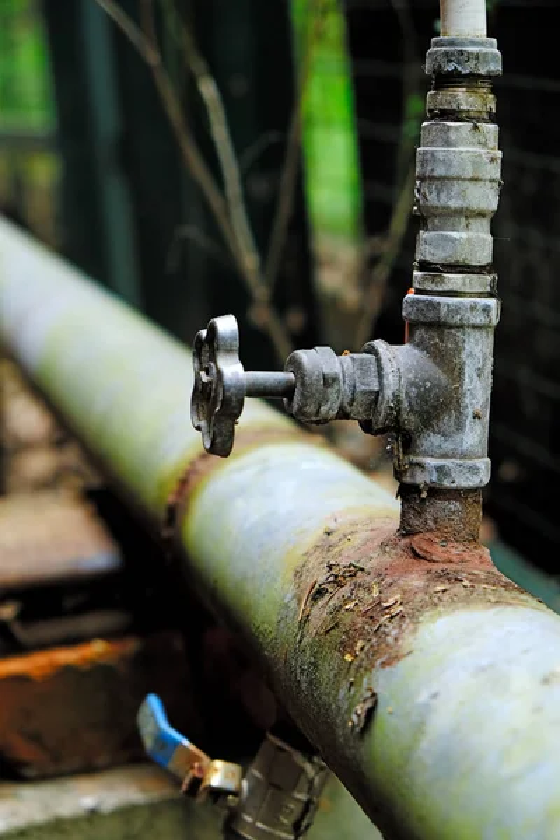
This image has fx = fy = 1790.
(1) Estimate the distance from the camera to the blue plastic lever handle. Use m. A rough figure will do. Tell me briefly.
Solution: 0.86 m.
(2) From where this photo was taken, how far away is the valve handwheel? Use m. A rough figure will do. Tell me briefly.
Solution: Around 0.72 m.
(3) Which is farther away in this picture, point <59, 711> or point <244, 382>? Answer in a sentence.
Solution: It's point <59, 711>.
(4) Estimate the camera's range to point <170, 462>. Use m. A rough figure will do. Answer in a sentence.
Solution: Its depth is about 1.00 m.
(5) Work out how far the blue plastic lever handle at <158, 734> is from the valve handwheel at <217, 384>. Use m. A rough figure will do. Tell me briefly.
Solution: About 0.22 m, straight-line.
